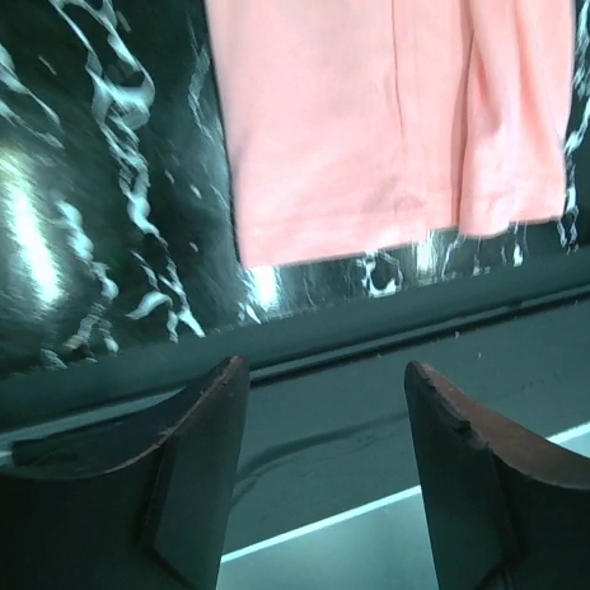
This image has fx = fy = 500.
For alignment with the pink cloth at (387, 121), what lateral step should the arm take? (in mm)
31 millimeters to the right, approximately.
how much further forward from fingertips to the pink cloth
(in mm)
184 millimeters.
